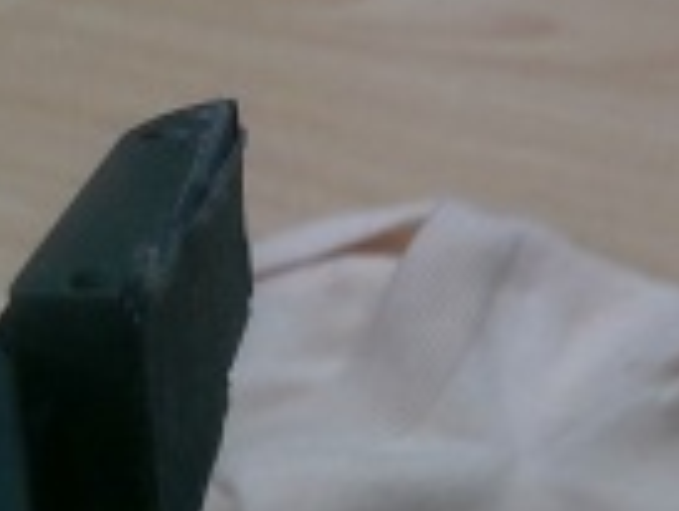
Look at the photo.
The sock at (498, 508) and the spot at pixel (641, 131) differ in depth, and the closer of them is the sock at (498, 508).
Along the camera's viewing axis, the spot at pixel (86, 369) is 7.2 centimeters out.
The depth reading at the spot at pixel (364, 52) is 25.1 centimeters.
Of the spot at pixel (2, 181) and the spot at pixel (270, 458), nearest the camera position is the spot at pixel (270, 458).
